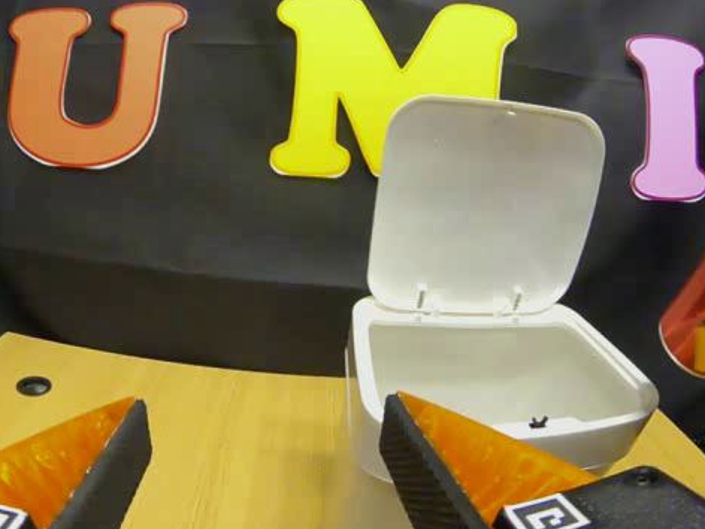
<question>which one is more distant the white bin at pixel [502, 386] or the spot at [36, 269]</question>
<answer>spot at [36, 269]</answer>
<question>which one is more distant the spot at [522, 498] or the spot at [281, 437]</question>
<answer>spot at [281, 437]</answer>
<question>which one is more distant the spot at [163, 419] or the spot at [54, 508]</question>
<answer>spot at [163, 419]</answer>
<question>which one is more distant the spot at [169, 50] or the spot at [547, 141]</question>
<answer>spot at [169, 50]</answer>
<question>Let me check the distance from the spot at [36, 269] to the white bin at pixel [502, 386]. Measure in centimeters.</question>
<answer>68</answer>
